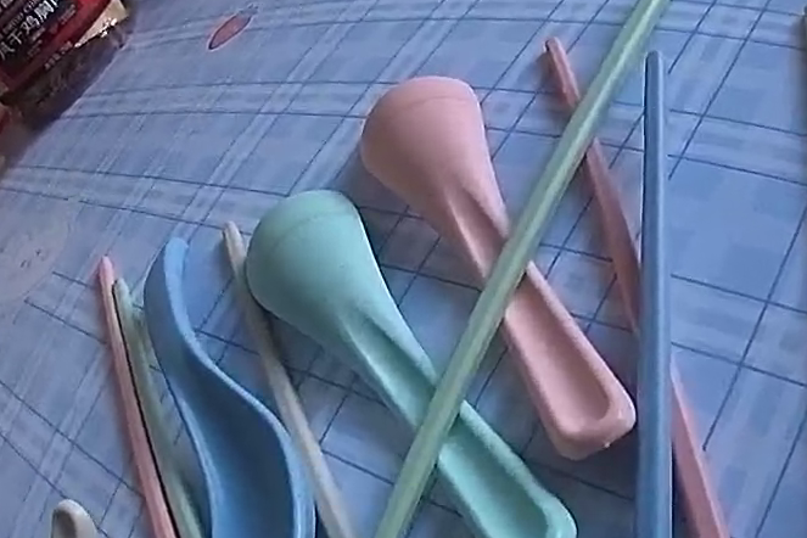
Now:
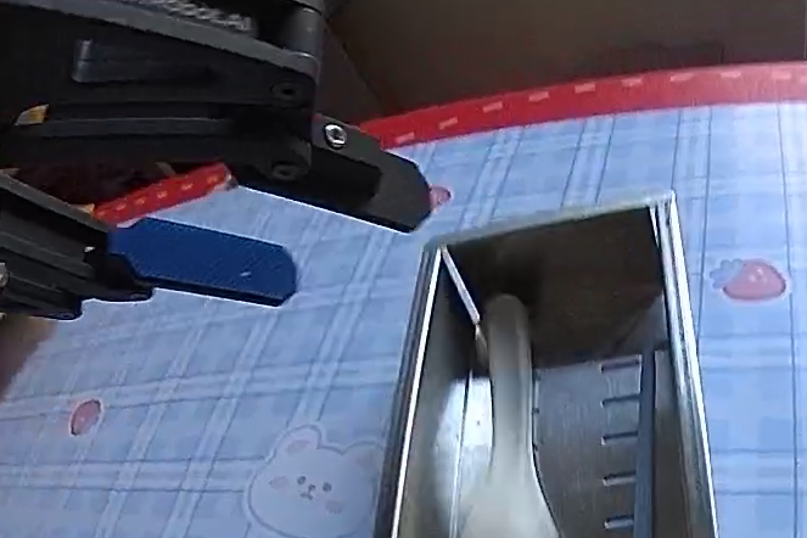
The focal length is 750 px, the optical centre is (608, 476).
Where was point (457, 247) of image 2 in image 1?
out of view
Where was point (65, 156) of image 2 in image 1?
moved
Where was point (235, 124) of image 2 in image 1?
moved
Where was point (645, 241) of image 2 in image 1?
out of view
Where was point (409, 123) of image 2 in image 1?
out of view
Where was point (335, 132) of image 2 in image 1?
moved
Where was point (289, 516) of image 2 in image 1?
out of view
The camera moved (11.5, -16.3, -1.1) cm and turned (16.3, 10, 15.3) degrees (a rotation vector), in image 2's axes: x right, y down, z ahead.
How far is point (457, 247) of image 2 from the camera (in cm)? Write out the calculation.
Match in image 1: out of view, so can't triangulate
Depth by eye ≈ 27.3 cm
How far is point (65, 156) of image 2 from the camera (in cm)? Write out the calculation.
Match in image 1: it moved, so can't triangulate
Depth by eye ≈ 10.5 cm
